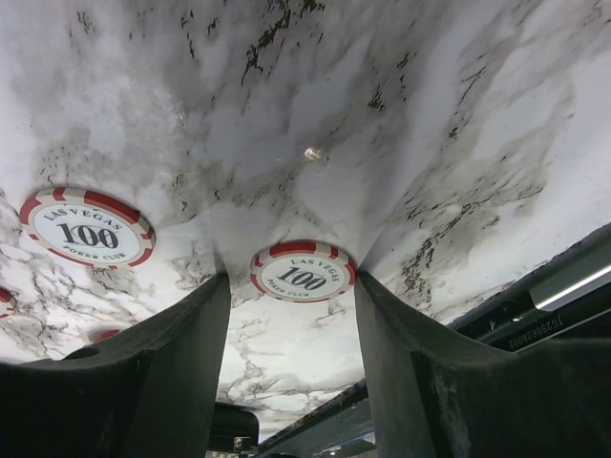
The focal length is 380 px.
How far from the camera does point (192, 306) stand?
0.105 metres

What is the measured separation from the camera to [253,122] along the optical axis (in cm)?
9.1

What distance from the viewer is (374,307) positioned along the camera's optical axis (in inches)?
4.04

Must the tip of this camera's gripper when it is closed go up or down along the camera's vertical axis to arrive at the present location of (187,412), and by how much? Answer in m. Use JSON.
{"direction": "down", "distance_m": 0.024}

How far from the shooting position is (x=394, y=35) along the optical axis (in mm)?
75

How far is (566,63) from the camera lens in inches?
3.11

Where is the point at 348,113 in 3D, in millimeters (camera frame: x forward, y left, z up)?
(89, -10, 28)

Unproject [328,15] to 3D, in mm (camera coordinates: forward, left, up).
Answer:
(72, -4, 41)

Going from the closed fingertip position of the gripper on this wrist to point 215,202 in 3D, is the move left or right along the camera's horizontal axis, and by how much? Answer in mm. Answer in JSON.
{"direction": "left", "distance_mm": 22}

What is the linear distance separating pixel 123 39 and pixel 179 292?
0.353 ft

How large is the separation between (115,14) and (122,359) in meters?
0.065

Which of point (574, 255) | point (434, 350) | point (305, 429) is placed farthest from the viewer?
point (305, 429)

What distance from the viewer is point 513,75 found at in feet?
0.267

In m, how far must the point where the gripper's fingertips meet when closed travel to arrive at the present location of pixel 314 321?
0.041

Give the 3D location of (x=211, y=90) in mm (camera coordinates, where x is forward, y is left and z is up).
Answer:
(84, 22, 32)

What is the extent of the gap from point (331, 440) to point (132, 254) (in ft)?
1.359

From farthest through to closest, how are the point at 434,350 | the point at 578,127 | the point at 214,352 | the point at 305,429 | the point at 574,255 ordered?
the point at 305,429, the point at 574,255, the point at 214,352, the point at 578,127, the point at 434,350

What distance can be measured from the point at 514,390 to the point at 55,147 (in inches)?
4.41

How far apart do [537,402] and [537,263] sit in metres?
0.125

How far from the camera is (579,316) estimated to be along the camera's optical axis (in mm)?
166

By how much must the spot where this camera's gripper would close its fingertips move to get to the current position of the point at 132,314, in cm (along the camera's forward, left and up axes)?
(2.7, 7.7, -2.0)

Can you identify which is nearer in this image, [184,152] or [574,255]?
[184,152]

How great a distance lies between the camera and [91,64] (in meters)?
0.079

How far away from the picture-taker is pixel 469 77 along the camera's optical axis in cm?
8.2

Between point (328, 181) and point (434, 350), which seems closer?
point (434, 350)

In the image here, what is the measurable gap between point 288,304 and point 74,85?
116mm

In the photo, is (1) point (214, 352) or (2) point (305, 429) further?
(2) point (305, 429)
